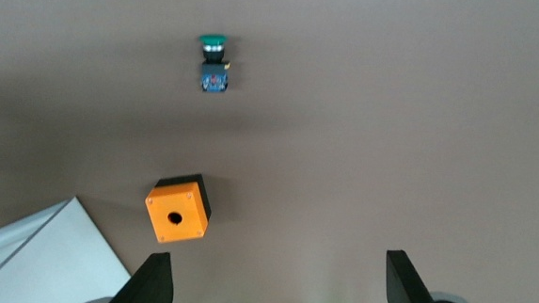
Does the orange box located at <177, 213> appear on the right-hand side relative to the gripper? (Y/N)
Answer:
N
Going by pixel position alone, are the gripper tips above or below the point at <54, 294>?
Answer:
above
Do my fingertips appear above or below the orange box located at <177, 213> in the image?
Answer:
below
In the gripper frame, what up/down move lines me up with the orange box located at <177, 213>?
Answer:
12.4cm down
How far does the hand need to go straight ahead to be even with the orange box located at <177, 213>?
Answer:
38.8cm
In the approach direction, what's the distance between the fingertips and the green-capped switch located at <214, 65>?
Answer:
36.5cm
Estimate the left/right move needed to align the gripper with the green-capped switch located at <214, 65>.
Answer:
11.0cm left
